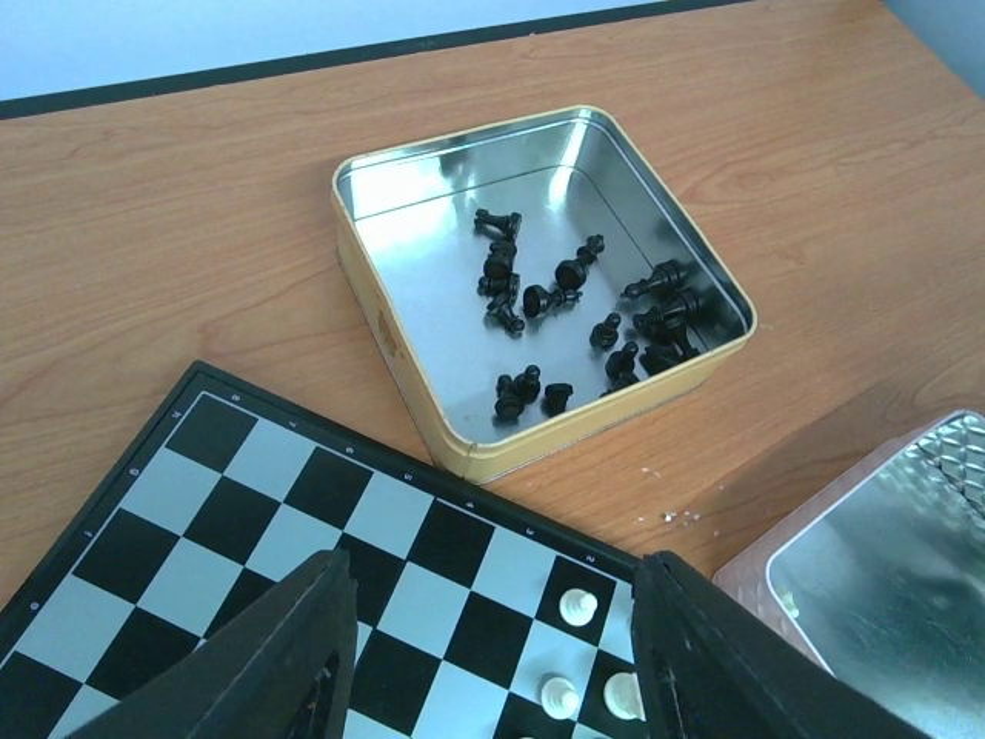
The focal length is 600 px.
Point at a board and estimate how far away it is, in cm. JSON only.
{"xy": [237, 484], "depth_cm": 28.0}
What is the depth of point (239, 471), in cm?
28.3
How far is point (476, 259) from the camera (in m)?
0.377
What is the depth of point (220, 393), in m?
0.300
